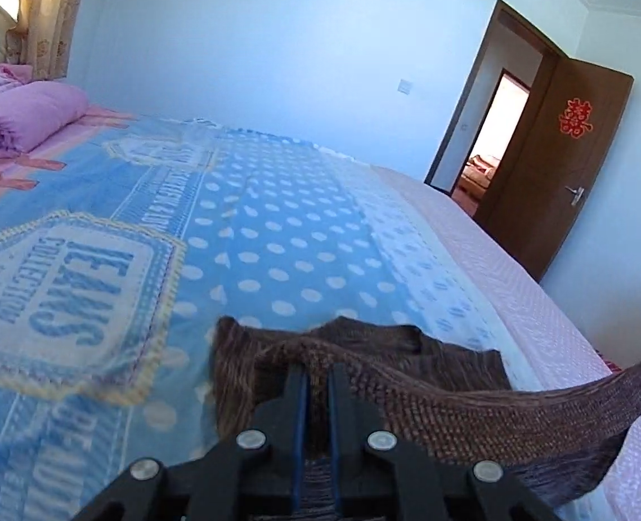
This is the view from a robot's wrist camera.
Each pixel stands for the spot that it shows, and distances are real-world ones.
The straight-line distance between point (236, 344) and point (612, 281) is 241.2 cm.
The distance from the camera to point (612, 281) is 166.6 cm.
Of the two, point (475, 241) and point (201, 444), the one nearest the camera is point (201, 444).
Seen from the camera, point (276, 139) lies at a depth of 128.7 cm.
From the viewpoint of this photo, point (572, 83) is 193.5 cm away.
